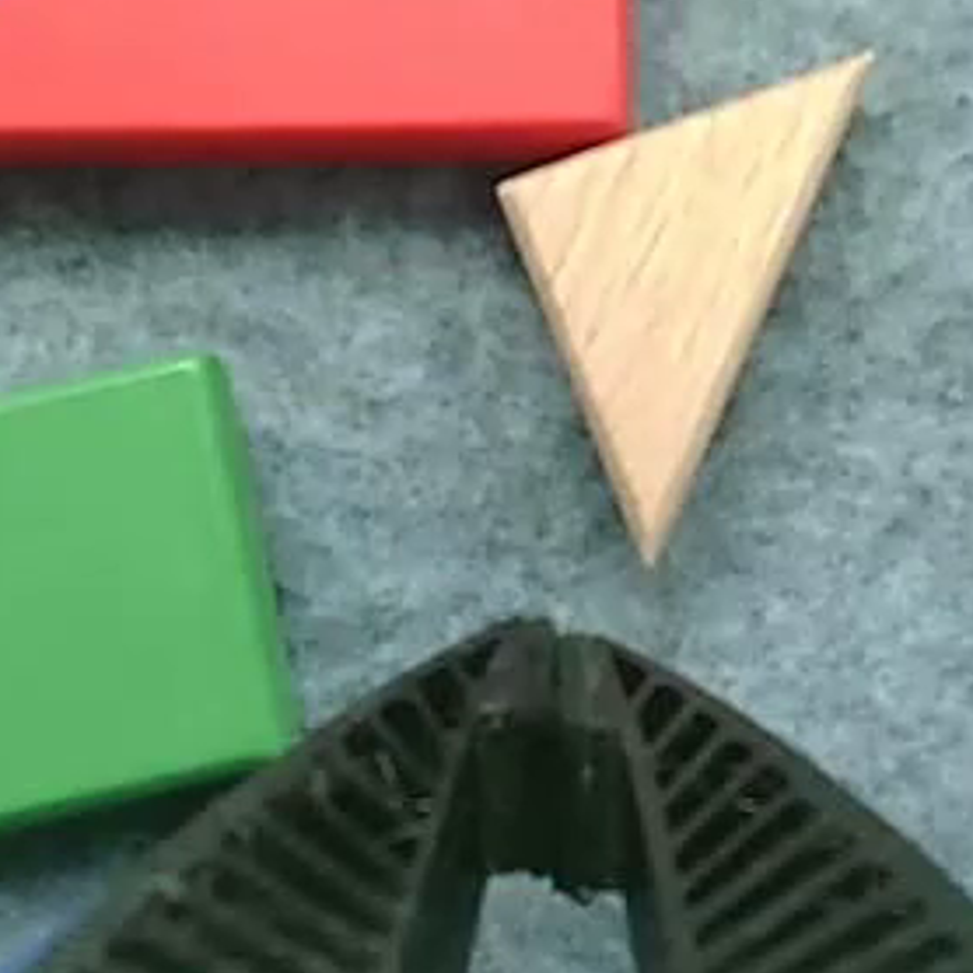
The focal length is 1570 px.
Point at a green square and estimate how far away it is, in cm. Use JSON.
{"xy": [40, 565], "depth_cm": 12.8}
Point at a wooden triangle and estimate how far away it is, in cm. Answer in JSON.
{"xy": [663, 232], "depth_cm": 13.1}
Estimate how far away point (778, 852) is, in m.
0.096
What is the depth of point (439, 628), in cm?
13.7
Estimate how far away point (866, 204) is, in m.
0.143
